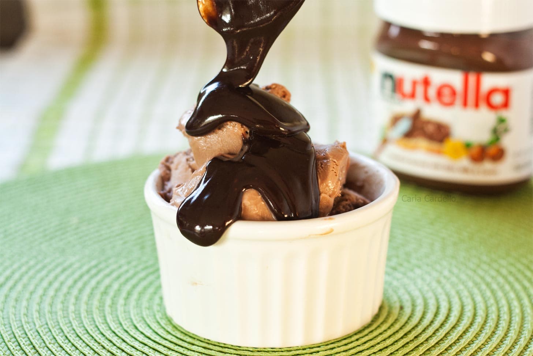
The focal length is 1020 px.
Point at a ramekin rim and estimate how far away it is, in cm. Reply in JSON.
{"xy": [295, 224], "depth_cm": 35.1}
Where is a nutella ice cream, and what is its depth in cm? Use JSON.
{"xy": [252, 201], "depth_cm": 35.6}
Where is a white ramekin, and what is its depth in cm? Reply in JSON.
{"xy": [279, 269], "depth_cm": 36.2}
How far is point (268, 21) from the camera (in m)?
0.364
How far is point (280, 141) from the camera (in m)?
0.364
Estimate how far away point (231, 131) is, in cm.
36.5
